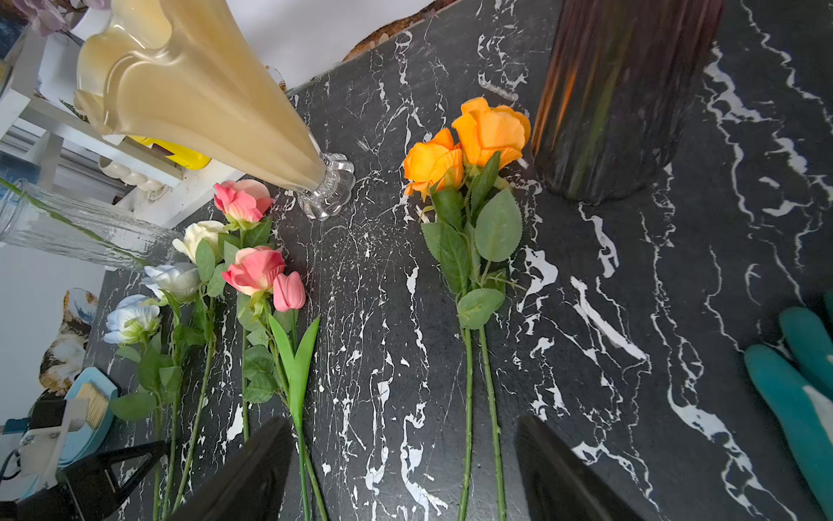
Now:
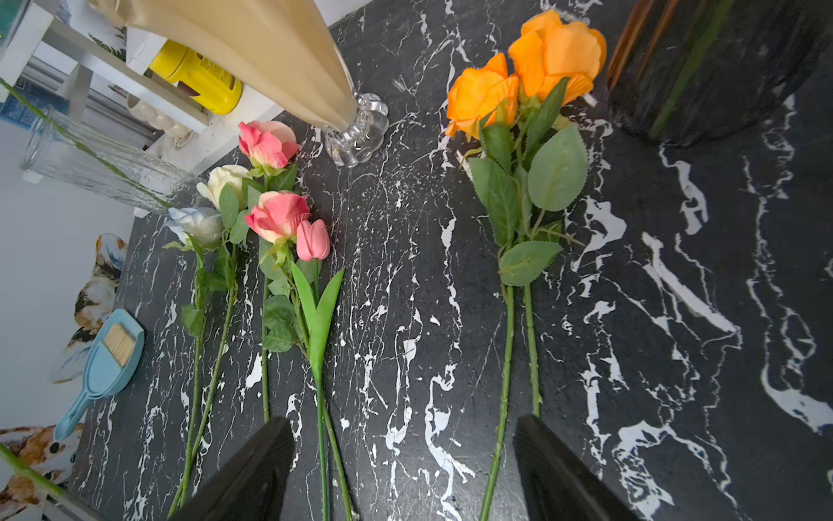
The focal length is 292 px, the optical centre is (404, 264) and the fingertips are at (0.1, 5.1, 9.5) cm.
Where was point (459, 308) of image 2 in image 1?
[425, 349]
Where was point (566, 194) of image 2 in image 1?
[507, 247]
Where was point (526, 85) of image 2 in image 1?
[468, 154]
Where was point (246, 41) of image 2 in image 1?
[222, 132]
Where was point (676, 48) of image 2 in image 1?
[576, 129]
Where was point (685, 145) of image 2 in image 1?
[596, 204]
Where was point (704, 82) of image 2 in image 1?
[602, 154]
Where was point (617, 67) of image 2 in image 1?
[537, 140]
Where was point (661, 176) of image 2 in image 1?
[581, 228]
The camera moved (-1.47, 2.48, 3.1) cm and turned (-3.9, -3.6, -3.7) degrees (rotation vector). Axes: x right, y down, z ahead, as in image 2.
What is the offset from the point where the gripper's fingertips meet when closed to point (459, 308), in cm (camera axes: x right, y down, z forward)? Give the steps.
Same point in image 1: (425, 349)
Lens distortion: small, but non-square pixels can throw off triangulation
Depth by eye ≈ 26.5 cm
Right of the camera ≈ 5.0 cm
Down from the camera ≈ 3.7 cm
Offset = (right, down, depth) - fingertips = (5.0, 3.7, 26.5) - (0.1, 5.1, 9.5) = (4.9, -1.4, 17.0) cm
Between the fingers? no
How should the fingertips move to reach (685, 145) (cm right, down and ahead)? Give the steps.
Same point in image 1: (596, 204)
Lens distortion: small
With the camera's turn undone = (596, 204) rotated by (3.9, 3.6, 3.7) degrees = (631, 194)
Disparity in x = 631 - 685 = -54 px
Pixels from centre = 631 - 404 = 227 px
Depth = (focal length * move right - pixels from centre * move ahead) / disparity = (292 * (-1.47) - 227 * 3.1) / (-54) = (-429.24 - 703.7) / (-54) = -1132.94 / (-54) = 21.0 cm
Right of the camera ≈ 20.4 cm
Down from the camera ≈ -8.0 cm
Offset = (right, down, depth) - fingertips = (20.4, -8.0, 21.0) - (0.1, 5.1, 9.5) = (20.3, -13.1, 11.5) cm
Between the fingers? no
